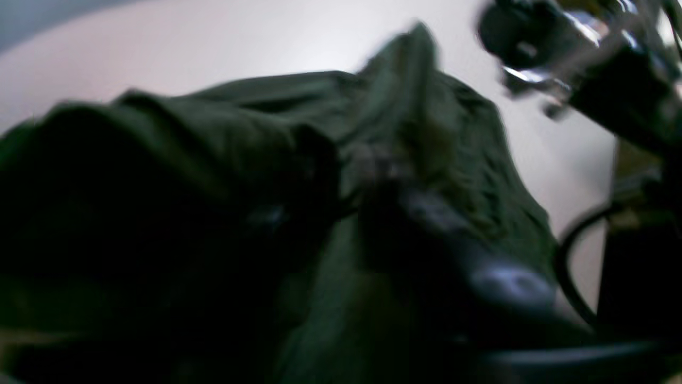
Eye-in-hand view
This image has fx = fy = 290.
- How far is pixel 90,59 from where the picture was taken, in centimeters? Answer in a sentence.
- I'd estimate 19.6 cm.
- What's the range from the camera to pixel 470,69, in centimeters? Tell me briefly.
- 44.8 cm from the camera.
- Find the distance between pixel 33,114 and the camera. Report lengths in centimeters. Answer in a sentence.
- It's about 16.9 cm away.
